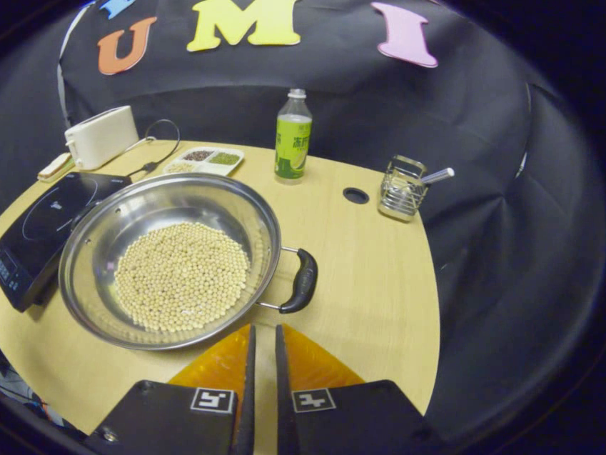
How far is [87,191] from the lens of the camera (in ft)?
0.927

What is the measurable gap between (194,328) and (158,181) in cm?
22.8

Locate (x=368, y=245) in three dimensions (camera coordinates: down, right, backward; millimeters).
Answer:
(31, 105, -352)

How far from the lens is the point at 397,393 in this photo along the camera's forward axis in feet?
0.197

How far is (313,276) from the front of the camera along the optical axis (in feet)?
0.664

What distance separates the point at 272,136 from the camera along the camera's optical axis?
64.8 cm

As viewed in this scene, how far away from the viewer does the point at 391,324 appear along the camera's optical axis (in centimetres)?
25.0

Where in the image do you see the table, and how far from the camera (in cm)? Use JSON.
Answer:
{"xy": [377, 277], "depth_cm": 30.5}

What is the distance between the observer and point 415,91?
465mm

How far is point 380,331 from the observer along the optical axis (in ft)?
0.791

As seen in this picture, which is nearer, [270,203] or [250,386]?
[250,386]

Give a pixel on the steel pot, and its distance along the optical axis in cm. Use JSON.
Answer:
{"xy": [169, 259], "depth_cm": 24.7}

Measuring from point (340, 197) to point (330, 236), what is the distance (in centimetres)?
12.4

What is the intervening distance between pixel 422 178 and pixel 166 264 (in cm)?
41.5

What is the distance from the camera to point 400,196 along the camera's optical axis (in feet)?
1.262

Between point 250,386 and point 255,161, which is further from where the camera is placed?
point 255,161

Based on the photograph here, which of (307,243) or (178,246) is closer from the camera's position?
(178,246)

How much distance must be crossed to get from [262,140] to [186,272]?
56.2 centimetres

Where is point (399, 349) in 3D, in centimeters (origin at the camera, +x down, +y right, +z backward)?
(16.2, 12.5, -22.3)
